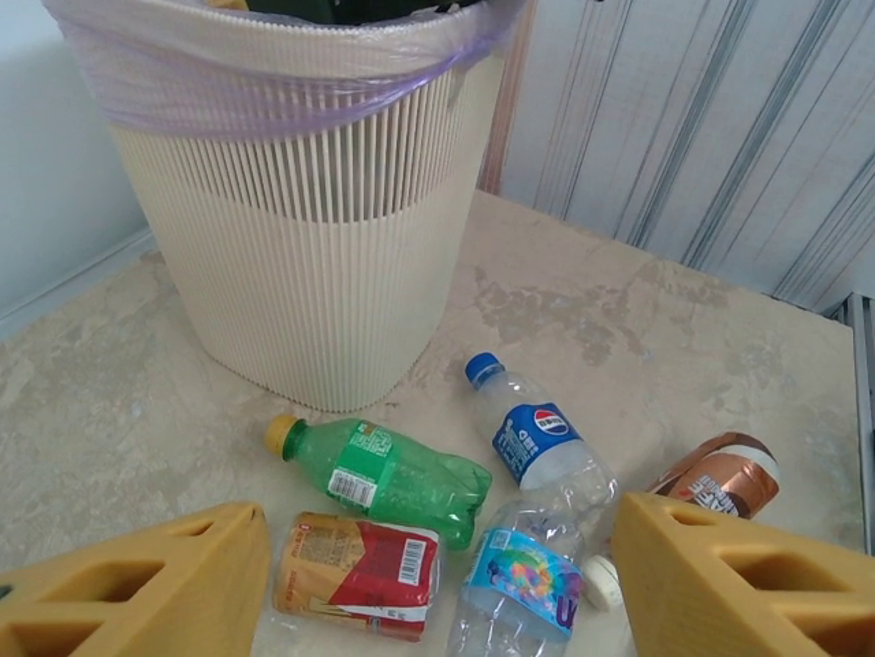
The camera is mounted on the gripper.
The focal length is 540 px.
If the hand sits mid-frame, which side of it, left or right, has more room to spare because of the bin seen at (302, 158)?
Right
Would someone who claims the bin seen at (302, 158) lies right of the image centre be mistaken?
Yes
